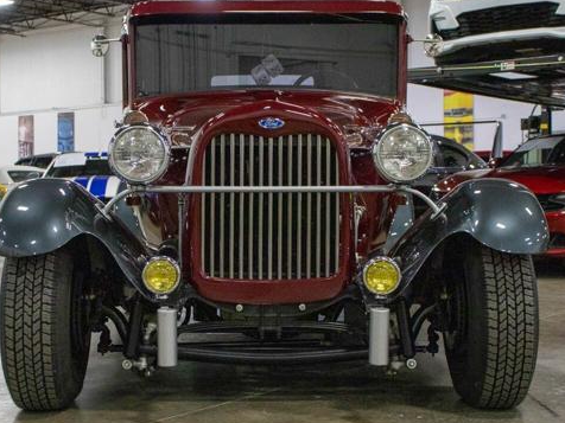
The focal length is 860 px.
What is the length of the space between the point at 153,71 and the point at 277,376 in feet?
5.30

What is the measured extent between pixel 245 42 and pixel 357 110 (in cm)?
68

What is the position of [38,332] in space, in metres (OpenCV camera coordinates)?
(-0.92, 0.46, 3.23)

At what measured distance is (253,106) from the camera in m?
3.36

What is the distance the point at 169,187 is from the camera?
3218 mm

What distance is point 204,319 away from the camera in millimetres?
3876

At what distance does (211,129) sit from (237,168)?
180 millimetres

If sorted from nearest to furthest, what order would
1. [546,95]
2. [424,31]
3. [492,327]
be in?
[492,327] < [546,95] < [424,31]

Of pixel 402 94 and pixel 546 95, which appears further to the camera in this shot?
pixel 546 95

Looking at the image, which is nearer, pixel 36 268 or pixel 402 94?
pixel 36 268

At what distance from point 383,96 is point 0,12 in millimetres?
27267

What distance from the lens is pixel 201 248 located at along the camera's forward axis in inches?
130

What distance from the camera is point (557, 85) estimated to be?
9.29 metres

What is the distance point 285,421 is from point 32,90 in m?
29.1

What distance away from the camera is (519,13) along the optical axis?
7.44 meters

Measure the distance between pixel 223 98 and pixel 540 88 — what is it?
20.7 ft

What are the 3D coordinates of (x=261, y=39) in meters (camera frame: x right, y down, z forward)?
(-0.10, -0.85, 4.22)

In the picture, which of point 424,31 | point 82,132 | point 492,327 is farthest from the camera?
point 82,132

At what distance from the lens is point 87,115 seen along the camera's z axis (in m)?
28.3

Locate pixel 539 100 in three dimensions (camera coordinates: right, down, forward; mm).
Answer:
(3168, -1376, 10592)

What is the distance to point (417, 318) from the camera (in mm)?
3610

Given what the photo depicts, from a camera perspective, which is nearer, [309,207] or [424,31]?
[309,207]

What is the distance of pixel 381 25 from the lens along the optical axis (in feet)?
14.2
